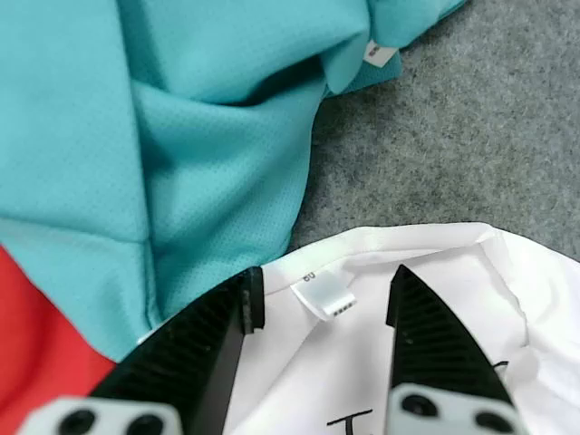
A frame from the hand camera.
For this image, is the camera closer to the surface at x=309, y=20 or not, when compared with the surface at x=285, y=235?
Yes
Which is further off, the surface at x=209, y=249 or the surface at x=428, y=328?
The surface at x=209, y=249
Has the surface at x=413, y=314 got more than 20 centimeters of space between it and the camera?
No
How far away from the viewer does the surface at x=79, y=412 sit?
Roughly 7 centimeters
How far is the surface at x=235, y=103 from where the picture was taken?
Roughly 11 centimeters
What's the distance between the surface at x=428, y=328 and the surface at x=309, y=20?
Roughly 8 centimeters
